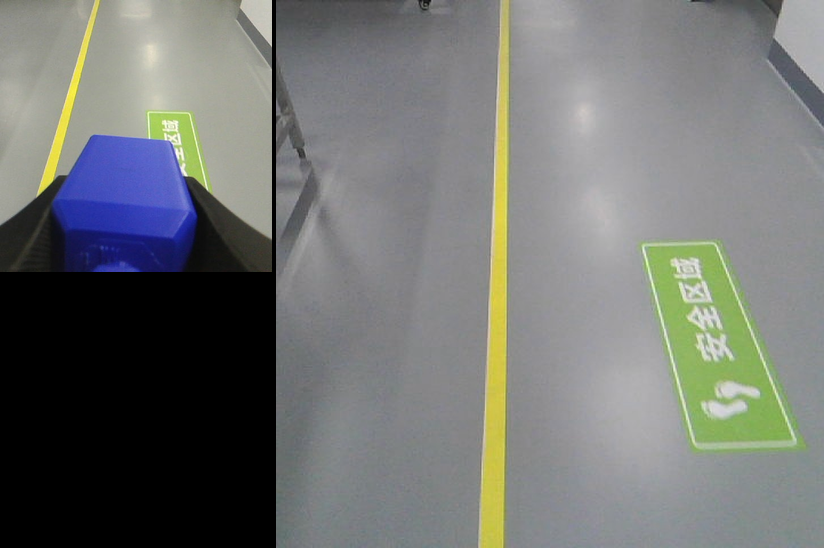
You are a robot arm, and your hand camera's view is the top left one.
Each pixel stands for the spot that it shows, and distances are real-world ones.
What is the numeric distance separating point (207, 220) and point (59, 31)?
2.693 m

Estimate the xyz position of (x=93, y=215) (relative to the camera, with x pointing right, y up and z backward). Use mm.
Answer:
(-13, -25, -88)

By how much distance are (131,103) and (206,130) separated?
19.36 inches

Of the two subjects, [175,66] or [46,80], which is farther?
[175,66]

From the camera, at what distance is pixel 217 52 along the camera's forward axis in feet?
7.700

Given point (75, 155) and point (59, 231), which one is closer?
point (59, 231)

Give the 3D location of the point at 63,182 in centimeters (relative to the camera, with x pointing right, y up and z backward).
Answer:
(-2.7, -1.8, -10.6)

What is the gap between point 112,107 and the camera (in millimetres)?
1745

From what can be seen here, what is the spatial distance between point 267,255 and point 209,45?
257.4cm

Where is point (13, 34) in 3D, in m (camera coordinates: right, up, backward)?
(-1.078, 0.891, -2.424)

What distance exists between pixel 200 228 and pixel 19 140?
154.6cm

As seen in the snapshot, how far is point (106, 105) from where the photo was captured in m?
1.756

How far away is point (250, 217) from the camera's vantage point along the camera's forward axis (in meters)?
1.241

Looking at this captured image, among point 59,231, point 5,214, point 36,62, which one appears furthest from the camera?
point 36,62

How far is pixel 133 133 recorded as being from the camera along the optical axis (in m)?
1.576

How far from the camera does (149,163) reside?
0.122m

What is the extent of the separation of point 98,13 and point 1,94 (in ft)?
5.006

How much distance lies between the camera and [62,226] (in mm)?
85

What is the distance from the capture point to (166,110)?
5.721 feet

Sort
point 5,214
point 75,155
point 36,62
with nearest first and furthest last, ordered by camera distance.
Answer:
point 5,214 → point 75,155 → point 36,62

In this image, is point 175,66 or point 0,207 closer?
point 0,207

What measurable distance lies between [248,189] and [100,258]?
4.547ft

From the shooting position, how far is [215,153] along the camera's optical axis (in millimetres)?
1501
